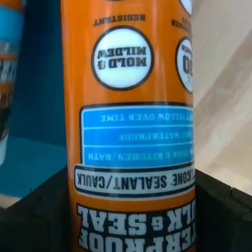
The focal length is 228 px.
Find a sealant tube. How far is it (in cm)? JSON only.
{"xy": [128, 120], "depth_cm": 6.1}
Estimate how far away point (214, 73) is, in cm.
18.8
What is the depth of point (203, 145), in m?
0.222
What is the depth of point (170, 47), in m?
0.063
